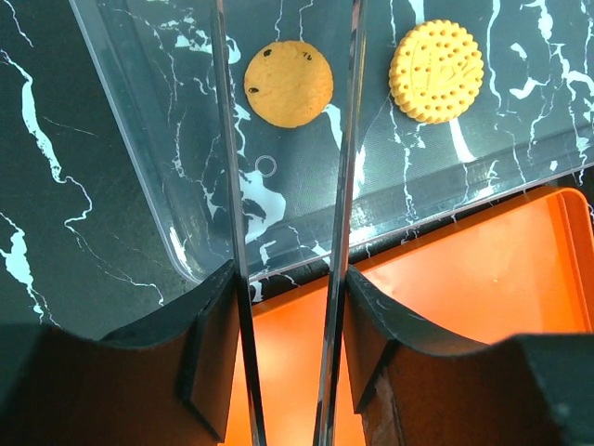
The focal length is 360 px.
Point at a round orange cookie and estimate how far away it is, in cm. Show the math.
Location: (436, 67)
Endpoints: (413, 118), (459, 26)
Apparent size = sqrt((459 - 413)**2 + (118 - 26)**2) = 103 px
True size ~ 4.9 cm
Depth = focal length * true size / apparent size = 360 * 4.9 / 103 = 17.1 cm
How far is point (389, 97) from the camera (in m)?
0.191
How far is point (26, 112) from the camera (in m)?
0.171
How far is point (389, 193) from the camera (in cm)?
20.0
